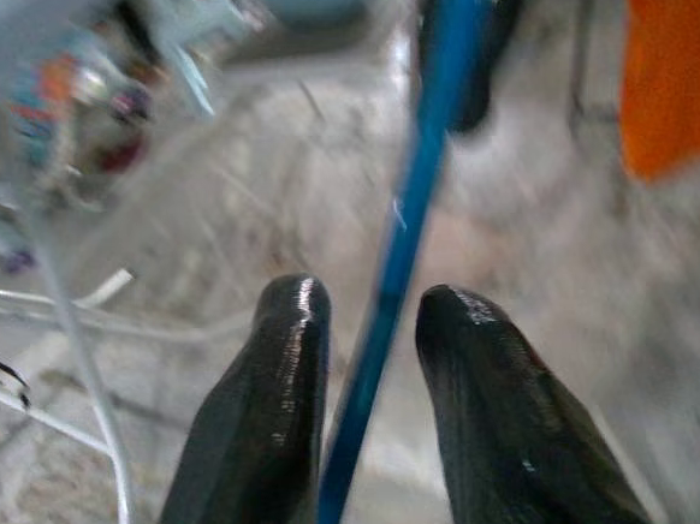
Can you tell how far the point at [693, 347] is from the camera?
Approximately 829 millimeters.
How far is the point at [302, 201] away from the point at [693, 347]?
Approximately 911 millimeters.
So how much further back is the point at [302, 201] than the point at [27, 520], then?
Approximately 393 millimeters.
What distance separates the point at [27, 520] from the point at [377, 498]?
Approximately 690 millimeters.
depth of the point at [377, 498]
Approximately 775 millimeters.
